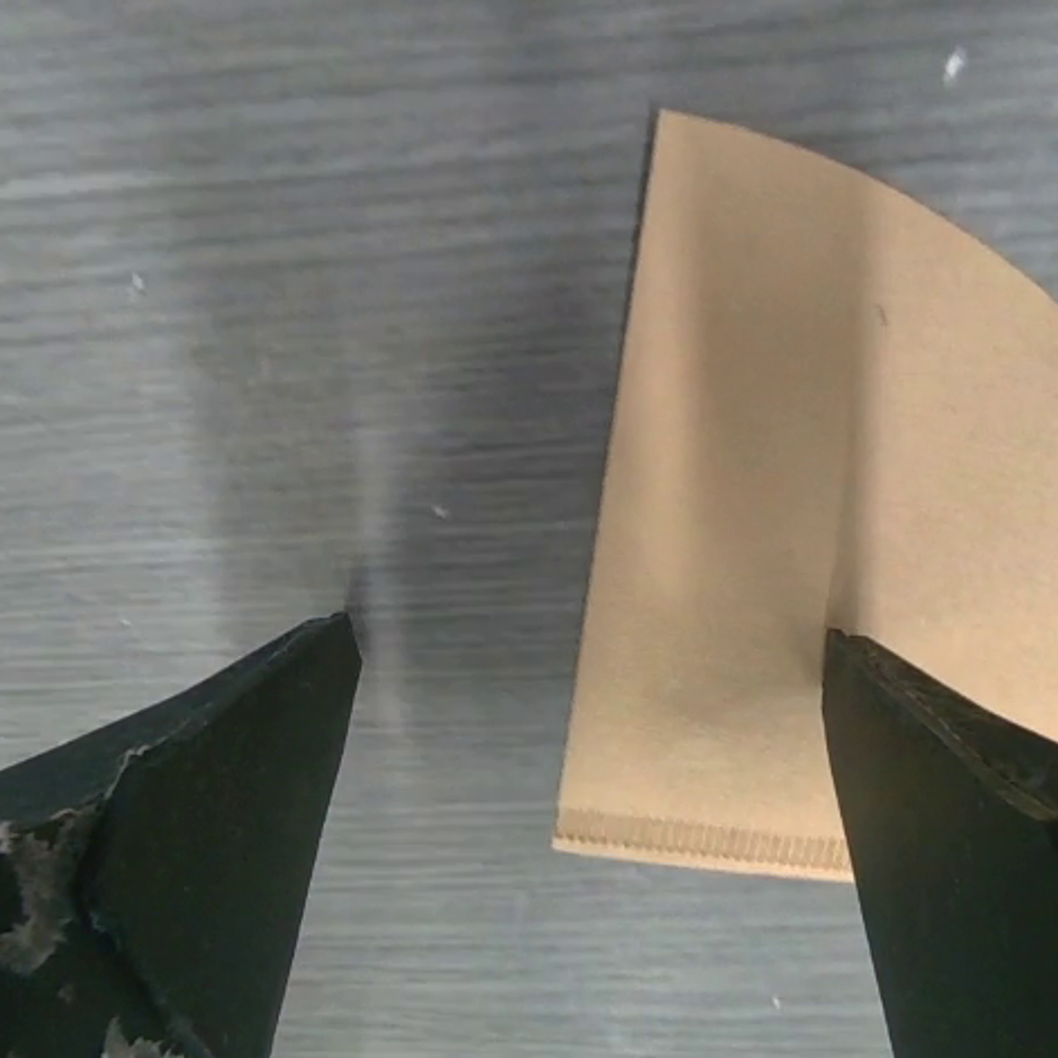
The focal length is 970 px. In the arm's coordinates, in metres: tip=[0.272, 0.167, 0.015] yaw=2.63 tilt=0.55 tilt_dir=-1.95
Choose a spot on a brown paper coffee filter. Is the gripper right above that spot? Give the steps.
Brown paper coffee filter: at (897, 477)
Spot straight below the gripper: (586, 638)
Error right in the picture ≈ 0.045 m
Error up in the picture ≈ 0.028 m
Picture right, in the arm's axes = (cos(yaw), sin(yaw)) = (cos(2.63), sin(2.63)) = (-0.872, 0.490)
Picture up, in the arm's axes = (-sin(yaw), cos(yaw)) = (-0.490, -0.872)
Move = error right × picture right + error up × picture up = 0.045 × (-0.872, 0.490) + 0.028 × (-0.490, -0.872) = (-0.053, -0.002) m
Target = tip + move = (0.272, 0.167) + (-0.053, -0.002) = (0.219, 0.165) m
Length of the move = √((-0.053)² + (-0.002)²) = 0.053 m
Lined up (within 0.02 m)? 0.053 ≥ 0.02, so no
